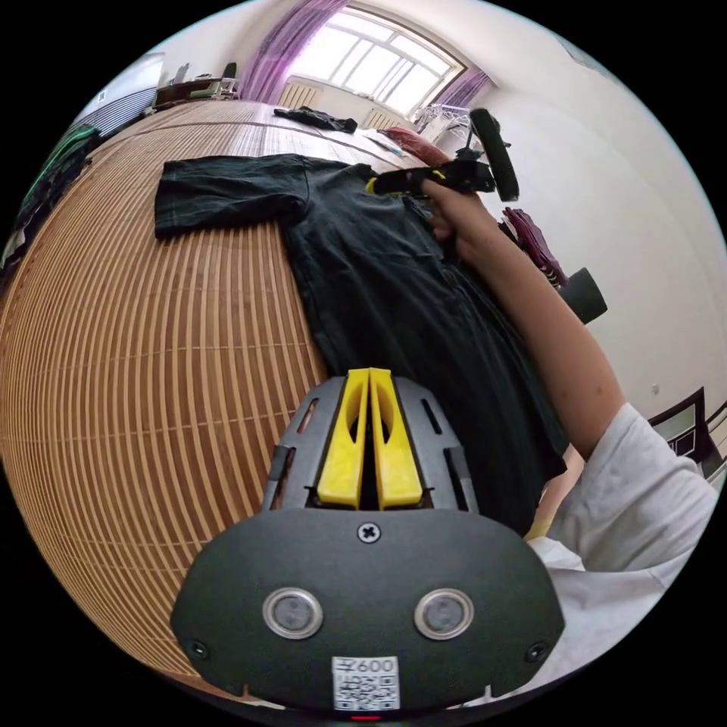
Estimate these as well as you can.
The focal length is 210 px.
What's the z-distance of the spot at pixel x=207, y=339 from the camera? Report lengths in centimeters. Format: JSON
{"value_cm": 16.2}
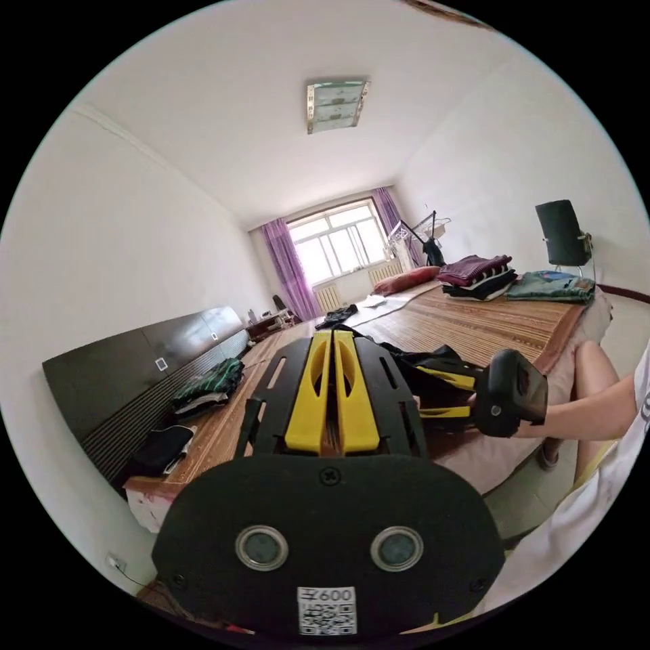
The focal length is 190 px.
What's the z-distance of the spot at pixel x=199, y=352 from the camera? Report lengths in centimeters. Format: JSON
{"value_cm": 137.0}
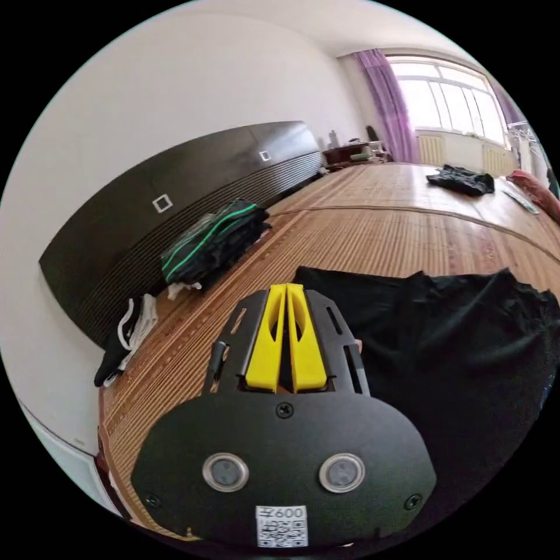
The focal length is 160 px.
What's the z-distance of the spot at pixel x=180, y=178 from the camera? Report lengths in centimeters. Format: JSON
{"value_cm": 66.6}
